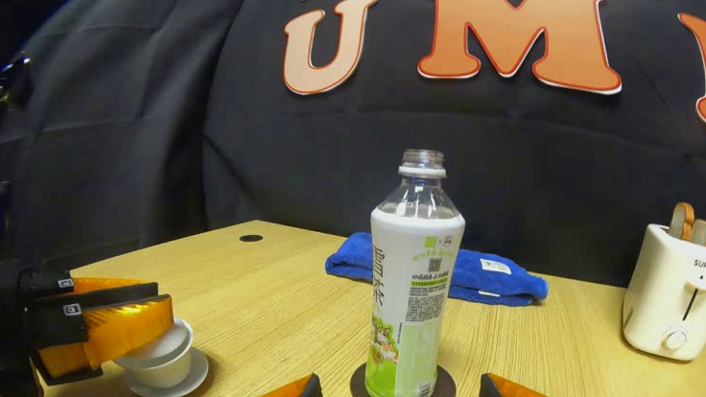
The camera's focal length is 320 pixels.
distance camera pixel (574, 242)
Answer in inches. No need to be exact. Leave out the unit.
13

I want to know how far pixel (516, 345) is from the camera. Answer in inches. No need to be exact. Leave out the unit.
8

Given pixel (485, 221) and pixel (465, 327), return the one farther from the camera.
pixel (485, 221)

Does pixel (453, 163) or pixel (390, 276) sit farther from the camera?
pixel (453, 163)

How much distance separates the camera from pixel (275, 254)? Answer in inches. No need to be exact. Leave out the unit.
18

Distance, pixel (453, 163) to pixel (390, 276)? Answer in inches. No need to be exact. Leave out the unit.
12

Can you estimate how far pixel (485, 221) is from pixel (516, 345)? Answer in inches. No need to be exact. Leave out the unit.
9

